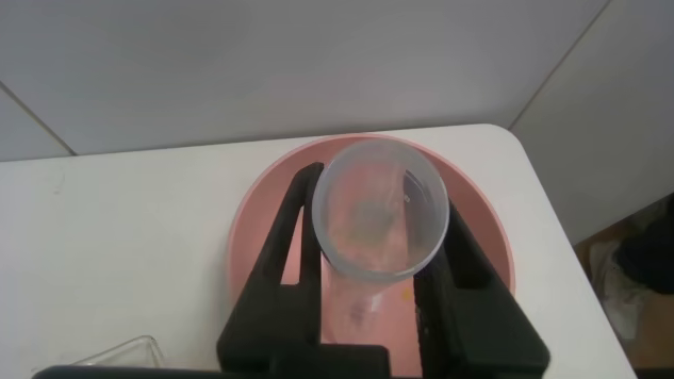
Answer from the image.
Does the bowl near 258,206 appear closer to the camera than the spot at pixel 89,264 in this picture?
Options: Yes | No

Yes

nearer the camera? the spot at pixel 233,277 or the spot at pixel 74,155
Options: the spot at pixel 74,155 | the spot at pixel 233,277

the spot at pixel 233,277

Next, the distance between the bowl near 258,206 and the spot at pixel 233,277.
Options: 0.044 m | 0.086 m

0.044 m

Do you think the spot at pixel 612,42 or the spot at pixel 415,28 is closer to the camera?
Options: the spot at pixel 612,42 | the spot at pixel 415,28

the spot at pixel 415,28

What's the depth of the spot at pixel 202,63 in this frame?
Options: 0.486 m | 0.225 m | 0.104 m

0.225 m

What's the camera depth reading for the spot at pixel 211,112?
Options: 0.264 m | 0.135 m | 1.002 m | 0.514 m

0.264 m

distance the spot at pixel 211,112 and the spot at pixel 89,264
Options: 0.138 m | 0.217 m | 0.343 m | 0.087 m

0.138 m

